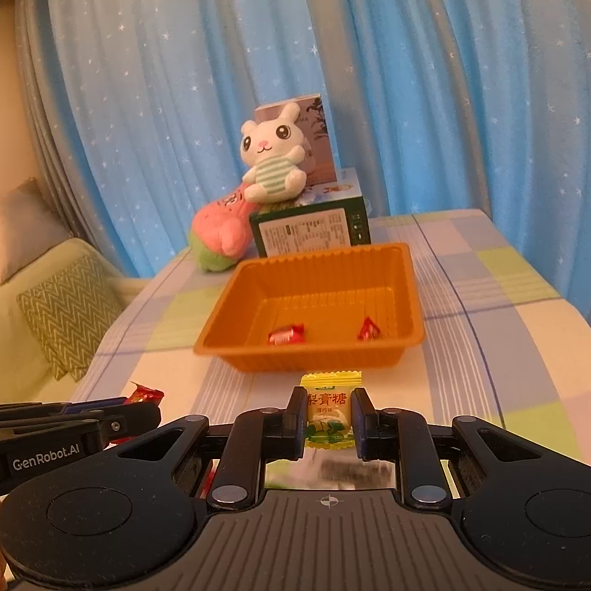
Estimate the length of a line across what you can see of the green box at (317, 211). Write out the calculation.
Real size ~ 20.1 cm
Endpoints: (249, 221), (365, 205)
Size in the image = sqrt((365 - 249)**2 + (221 - 205)**2) = 117 px
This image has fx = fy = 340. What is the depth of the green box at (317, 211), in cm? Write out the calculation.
Distance = focal length * real size / size in the image = 340 * 20.1 / 117 = 58.4 cm
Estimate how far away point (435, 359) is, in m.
0.395
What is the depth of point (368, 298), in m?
0.513
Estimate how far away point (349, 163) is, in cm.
75.8
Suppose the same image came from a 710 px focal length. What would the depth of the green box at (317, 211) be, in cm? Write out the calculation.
Distance = focal length * real size / size in the image = 710 * 20.1 / 117 = 122.0 cm
